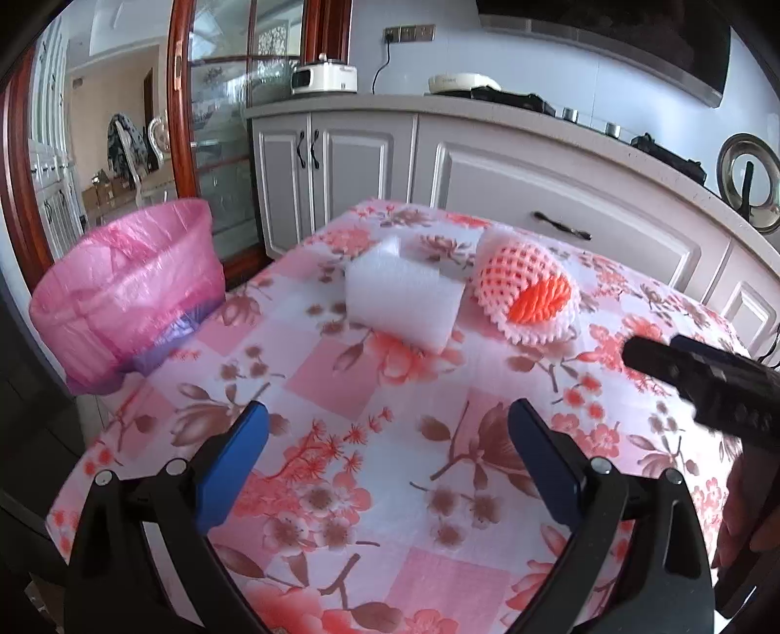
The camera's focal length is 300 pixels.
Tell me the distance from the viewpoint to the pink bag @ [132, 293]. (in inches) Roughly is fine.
6 inches
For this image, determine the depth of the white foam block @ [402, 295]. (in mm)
203 millimetres
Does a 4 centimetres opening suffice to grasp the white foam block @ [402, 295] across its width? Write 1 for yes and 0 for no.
0
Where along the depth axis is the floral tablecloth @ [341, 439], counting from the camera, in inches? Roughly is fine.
6 inches
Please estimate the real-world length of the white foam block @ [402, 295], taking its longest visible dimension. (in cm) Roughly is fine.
9 centimetres
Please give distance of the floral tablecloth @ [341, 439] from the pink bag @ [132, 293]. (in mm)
181 millimetres
